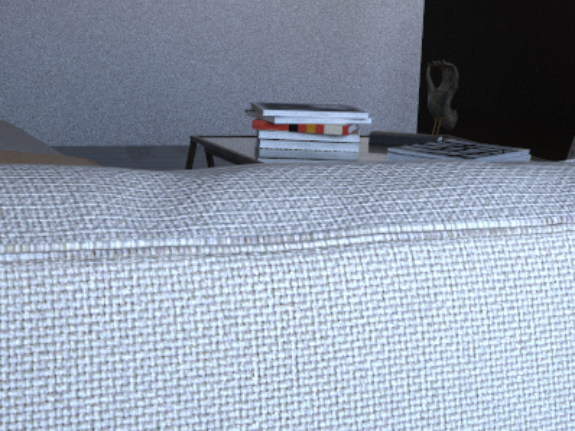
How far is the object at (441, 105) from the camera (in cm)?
349.7
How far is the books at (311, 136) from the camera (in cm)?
323.6
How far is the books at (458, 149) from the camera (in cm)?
306.9
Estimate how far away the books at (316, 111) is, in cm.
322.8
